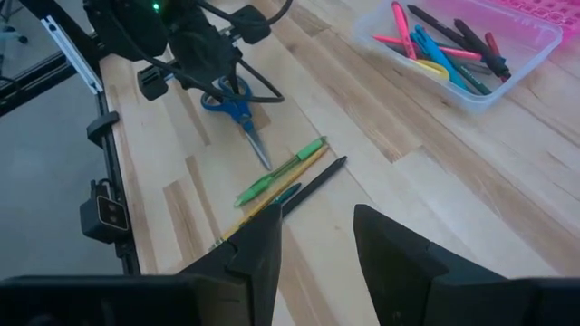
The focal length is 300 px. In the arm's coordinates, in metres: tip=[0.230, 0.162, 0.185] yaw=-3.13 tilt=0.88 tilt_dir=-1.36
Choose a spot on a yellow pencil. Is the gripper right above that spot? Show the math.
Yellow pencil: at (319, 153)
Going straight down, the gripper lands at: (353, 283)
Error right in the picture ~ -0.027 m
Error up in the picture ~ 0.153 m
Picture right, in the arm's axes = (cos(yaw), sin(yaw)) = (cos(-3.13), sin(-3.13)) = (-1.000, -0.012)
Picture up, in the arm's axes = (-sin(yaw), cos(yaw)) = (0.012, -1.000)
Move = error right * picture right + error up * picture up = -0.027 * (-1.000, -0.012) + 0.153 * (0.012, -1.000) = (0.029, -0.153) m
Target = tip + move = (0.230, 0.162) + (0.029, -0.153) = (0.259, 0.009) m
Distance to move = sqrt(0.029**2 + (-0.153)**2) = 0.156 m
Lined up (within 0.02 m)? 0.156 >= 0.02, so no
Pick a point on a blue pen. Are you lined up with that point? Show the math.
Blue pen: at (421, 39)
Going straight down, the gripper lands at: (353, 283)
Error right in the picture ~ 0.120 m
Error up in the picture ~ 0.296 m
Picture right, in the arm's axes = (cos(yaw), sin(yaw)) = (cos(-3.13), sin(-3.13)) = (-1.000, -0.012)
Picture up, in the arm's axes = (-sin(yaw), cos(yaw)) = (0.012, -1.000)
Move = error right * picture right + error up * picture up = 0.120 * (-1.000, -0.012) + 0.296 * (0.012, -1.000) = (-0.116, -0.297) m
Target = tip + move = (0.230, 0.162) + (-0.116, -0.297) = (0.114, -0.135) m
Distance to move = sqrt((-0.116)**2 + (-0.297)**2) = 0.319 m
Lined up (within 0.02 m)? 0.319 >= 0.02, so no
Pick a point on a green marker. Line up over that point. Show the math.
Green marker: at (266, 180)
Going straight down, the gripper lands at: (353, 283)
Error right in the picture ~ -0.093 m
Error up in the picture ~ 0.121 m
Picture right, in the arm's axes = (cos(yaw), sin(yaw)) = (cos(-3.13), sin(-3.13)) = (-1.000, -0.012)
Picture up, in the arm's axes = (-sin(yaw), cos(yaw)) = (0.012, -1.000)
Move = error right * picture right + error up * picture up = -0.093 * (-1.000, -0.012) + 0.121 * (0.012, -1.000) = (0.094, -0.120) m
Target = tip + move = (0.230, 0.162) + (0.094, -0.120) = (0.324, 0.042) m
Distance to move = sqrt(0.094**2 + (-0.120)**2) = 0.152 m
Lined up before moving (within 0.02 m)? 0.152 >= 0.02, so no
